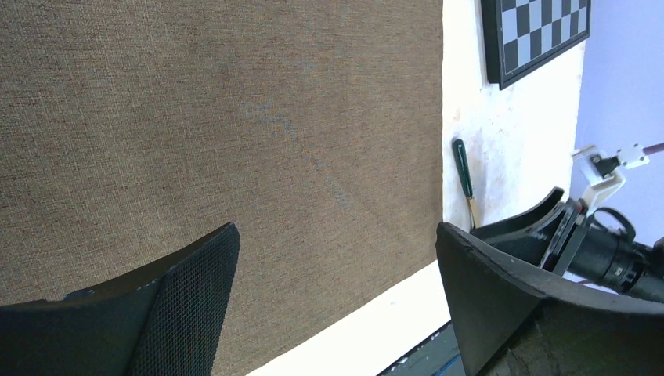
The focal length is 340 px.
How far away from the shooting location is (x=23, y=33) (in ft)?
0.53

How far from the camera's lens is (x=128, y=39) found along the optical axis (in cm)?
18.6

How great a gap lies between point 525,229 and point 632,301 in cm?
32.3

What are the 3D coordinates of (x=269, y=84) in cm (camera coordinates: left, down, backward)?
(4.9, -7.4, -24.3)

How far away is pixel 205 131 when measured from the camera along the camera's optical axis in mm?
220

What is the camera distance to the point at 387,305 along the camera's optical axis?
0.37 m

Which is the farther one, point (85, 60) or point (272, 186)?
point (272, 186)

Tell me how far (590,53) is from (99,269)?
0.85m

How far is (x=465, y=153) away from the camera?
412 mm

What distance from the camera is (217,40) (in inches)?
8.50

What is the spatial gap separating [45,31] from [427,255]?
14.91 inches

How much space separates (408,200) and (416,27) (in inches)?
6.86

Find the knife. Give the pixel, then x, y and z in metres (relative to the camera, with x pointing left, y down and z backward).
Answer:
(463, 169), at (-0.155, -0.023, -0.416)

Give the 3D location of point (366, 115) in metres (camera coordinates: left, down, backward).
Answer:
(-0.026, -0.066, -0.307)

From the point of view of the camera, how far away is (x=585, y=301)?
0.07 meters

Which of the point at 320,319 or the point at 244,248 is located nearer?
the point at 244,248

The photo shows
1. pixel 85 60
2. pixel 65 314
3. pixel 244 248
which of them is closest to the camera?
pixel 65 314

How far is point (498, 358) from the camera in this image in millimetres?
91
